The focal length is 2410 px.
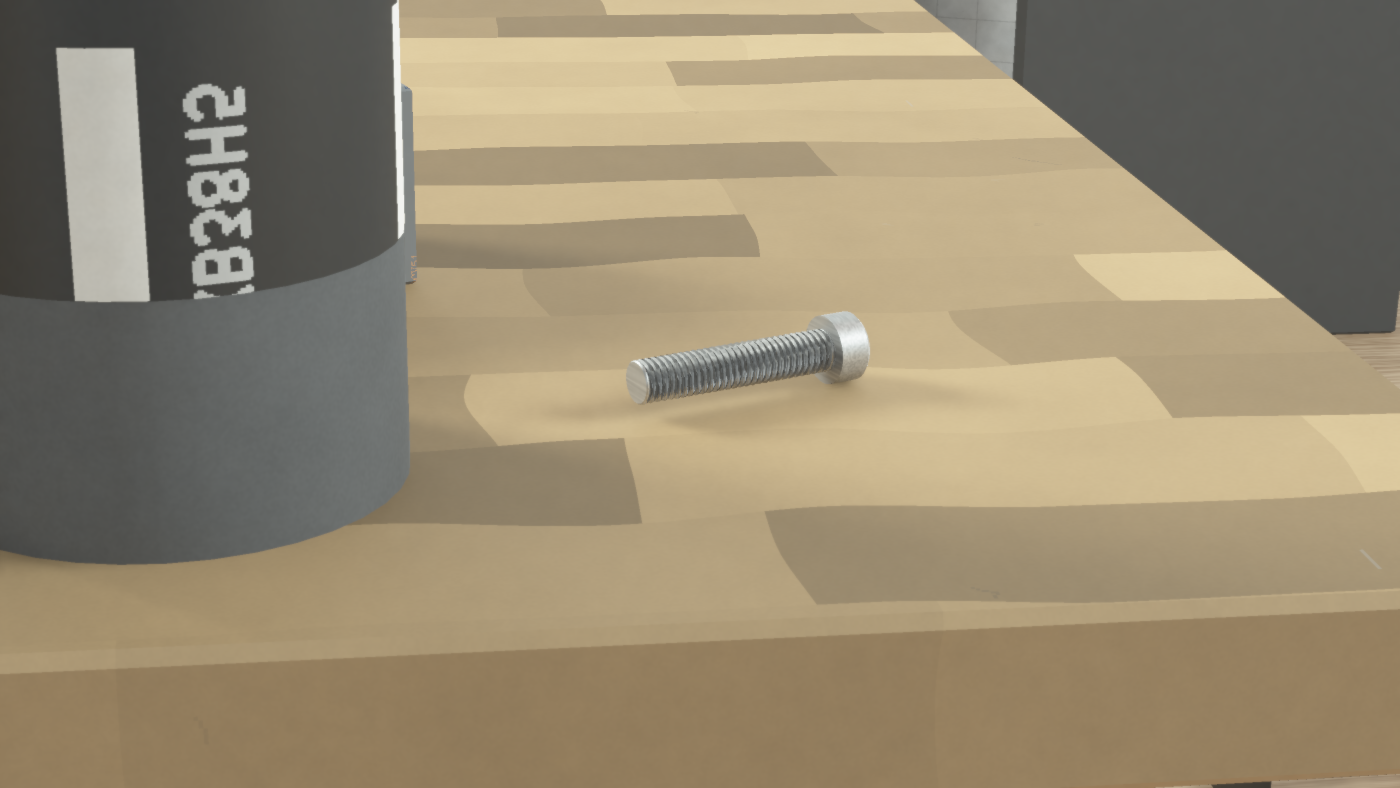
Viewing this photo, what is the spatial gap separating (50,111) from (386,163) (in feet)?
0.173

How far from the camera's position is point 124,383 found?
13.44 inches

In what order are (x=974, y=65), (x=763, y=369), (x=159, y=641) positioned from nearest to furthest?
(x=159, y=641), (x=763, y=369), (x=974, y=65)

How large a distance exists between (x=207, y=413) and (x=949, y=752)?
0.384 ft

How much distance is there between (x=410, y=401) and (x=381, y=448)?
49mm

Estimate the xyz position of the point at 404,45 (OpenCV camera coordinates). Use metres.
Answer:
(-0.088, -0.104, 0.718)

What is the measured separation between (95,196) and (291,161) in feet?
0.091

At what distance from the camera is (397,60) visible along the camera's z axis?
36.3 centimetres

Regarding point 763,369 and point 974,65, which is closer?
point 763,369

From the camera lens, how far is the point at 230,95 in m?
0.332

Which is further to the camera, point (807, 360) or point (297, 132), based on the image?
point (807, 360)

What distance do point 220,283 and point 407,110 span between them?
139mm

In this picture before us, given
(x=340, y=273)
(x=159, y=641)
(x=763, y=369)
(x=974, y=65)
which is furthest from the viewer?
(x=974, y=65)

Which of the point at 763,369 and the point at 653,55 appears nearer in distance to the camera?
the point at 763,369

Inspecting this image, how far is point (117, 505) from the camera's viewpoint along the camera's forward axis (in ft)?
1.139

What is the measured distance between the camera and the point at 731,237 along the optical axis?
522 mm

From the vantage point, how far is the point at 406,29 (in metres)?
0.741

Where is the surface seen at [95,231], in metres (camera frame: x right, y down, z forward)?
(-0.084, -0.023, 0.334)

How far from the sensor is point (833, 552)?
359 mm

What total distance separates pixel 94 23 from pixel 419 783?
0.371 ft

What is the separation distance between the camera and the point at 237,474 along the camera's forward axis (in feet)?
1.149

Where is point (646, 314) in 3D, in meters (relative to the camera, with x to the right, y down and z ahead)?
(-0.010, -0.015, 0.469)

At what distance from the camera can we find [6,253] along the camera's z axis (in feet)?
1.106
